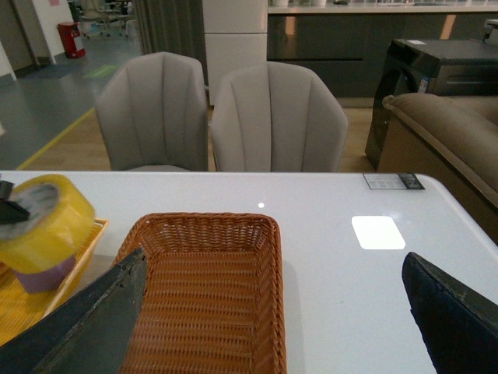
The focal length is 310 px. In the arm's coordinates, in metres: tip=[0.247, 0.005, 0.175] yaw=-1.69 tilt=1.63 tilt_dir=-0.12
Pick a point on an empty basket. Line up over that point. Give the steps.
Empty basket: at (201, 312)
Spot straight below the gripper: below the picture
Offset right in the picture ≈ -0.085 m
Offset up in the picture ≈ 0.247 m
Picture right, in the arm's axes = (cos(yaw), sin(yaw)) = (cos(-1.69), sin(-1.69)) = (-0.119, -0.993)
Picture up, in the arm's axes = (-sin(yaw), cos(yaw)) = (0.993, -0.119)
Move = offset right * picture right + offset up * picture up = -0.085 * (-0.119, -0.993) + 0.247 * (0.993, -0.119) = (0.255, 0.055) m
New position = tip + move = (0.247, 0.005) + (0.255, 0.055) = (0.502, 0.060) m
Distance to move = sqrt(0.255^2 + 0.055^2) = 0.261 m
Already lined up (within 0.02 m)? 0.261 >= 0.02, so no
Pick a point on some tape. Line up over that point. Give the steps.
Tape: at (43, 226)
Spot straight below the gripper: below the picture
Offset right in the picture ≈ -0.237 m
Offset up in the picture ≈ 0.202 m
Picture right, in the arm's axes = (cos(yaw), sin(yaw)) = (cos(-1.69), sin(-1.69)) = (-0.119, -0.993)
Picture up, in the arm's axes = (-sin(yaw), cos(yaw)) = (0.993, -0.119)
Move = offset right * picture right + offset up * picture up = -0.237 * (-0.119, -0.993) + 0.202 * (0.993, -0.119) = (0.229, 0.211) m
New position = tip + move = (0.247, 0.005) + (0.229, 0.211) = (0.476, 0.216) m
Distance to move = sqrt(0.229^2 + 0.211^2) = 0.311 m
Already lined up (within 0.02 m)? 0.311 >= 0.02, so no
